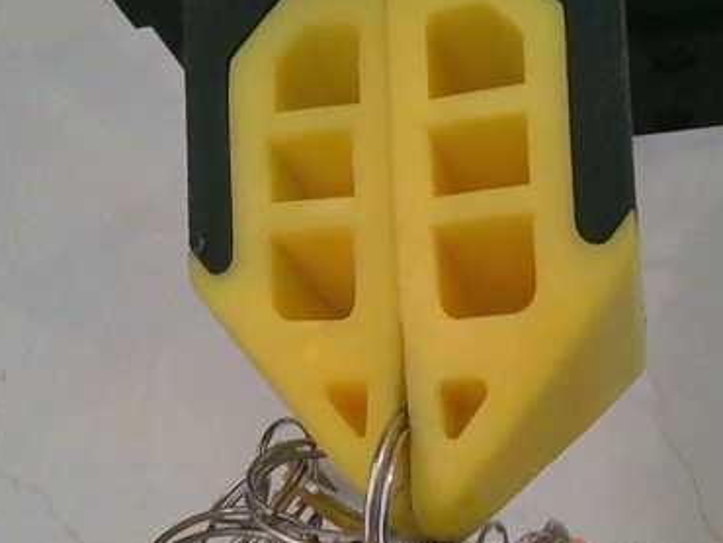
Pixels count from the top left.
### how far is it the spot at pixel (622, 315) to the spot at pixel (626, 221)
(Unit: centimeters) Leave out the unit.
1.0

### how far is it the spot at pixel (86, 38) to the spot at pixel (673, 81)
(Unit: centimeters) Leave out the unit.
57.8

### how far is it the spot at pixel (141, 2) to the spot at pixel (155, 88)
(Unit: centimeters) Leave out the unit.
44.4

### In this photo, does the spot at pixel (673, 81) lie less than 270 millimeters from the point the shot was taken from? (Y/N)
Y

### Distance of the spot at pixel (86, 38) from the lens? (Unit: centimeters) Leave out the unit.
61.6

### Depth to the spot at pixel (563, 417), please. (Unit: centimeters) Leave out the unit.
8.4

